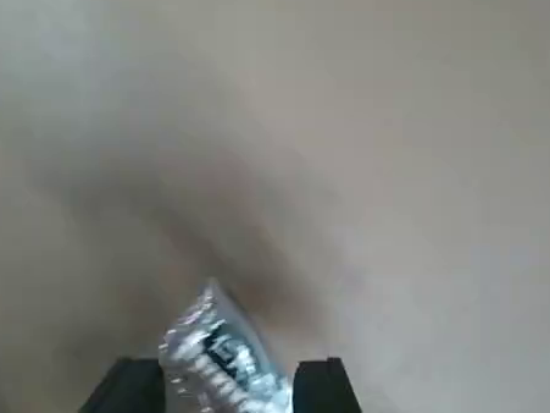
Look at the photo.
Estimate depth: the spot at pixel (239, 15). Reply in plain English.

The spot at pixel (239, 15) is at a depth of 0.244 meters.

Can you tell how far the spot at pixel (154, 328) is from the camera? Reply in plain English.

Looking through the camera, the spot at pixel (154, 328) is about 0.231 meters away.

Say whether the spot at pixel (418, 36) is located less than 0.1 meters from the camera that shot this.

no

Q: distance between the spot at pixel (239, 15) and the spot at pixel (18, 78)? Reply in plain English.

Going straight from the spot at pixel (239, 15) to the spot at pixel (18, 78) covers 0.117 meters.

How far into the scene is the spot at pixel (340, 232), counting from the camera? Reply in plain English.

Seen from the camera, the spot at pixel (340, 232) lies at a depth of 0.237 meters.

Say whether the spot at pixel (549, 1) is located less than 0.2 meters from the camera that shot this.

no

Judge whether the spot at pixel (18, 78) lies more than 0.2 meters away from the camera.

yes

